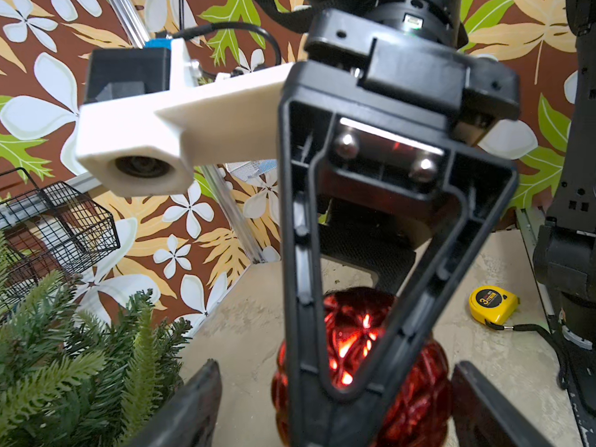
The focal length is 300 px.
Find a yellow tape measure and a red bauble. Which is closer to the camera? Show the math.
Yellow tape measure: at (492, 303), depth ≈ 43.6 cm
Red bauble: at (412, 435), depth ≈ 7.7 cm
Comparison: 7.7 < 43.6
Answer: red bauble
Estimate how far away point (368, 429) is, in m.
0.07
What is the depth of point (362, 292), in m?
0.09
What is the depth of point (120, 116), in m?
0.10
